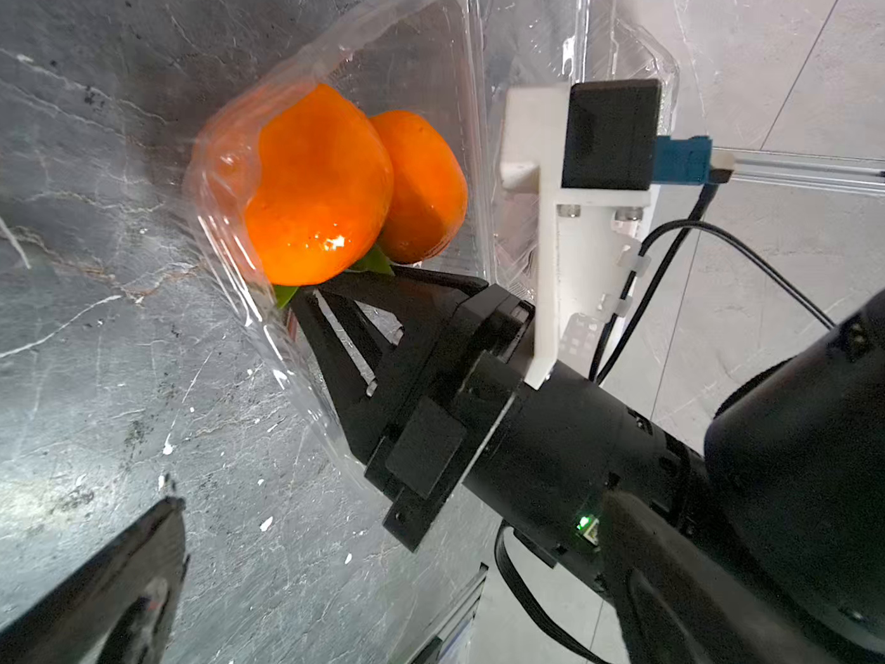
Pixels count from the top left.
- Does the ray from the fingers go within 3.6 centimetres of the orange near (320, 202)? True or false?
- false
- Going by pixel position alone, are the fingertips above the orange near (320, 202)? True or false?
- false
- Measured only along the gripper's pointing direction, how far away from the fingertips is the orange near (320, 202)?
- 58 millimetres
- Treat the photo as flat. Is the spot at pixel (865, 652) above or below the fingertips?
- below
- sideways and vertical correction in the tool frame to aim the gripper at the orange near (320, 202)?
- left by 22 millimetres; up by 52 millimetres
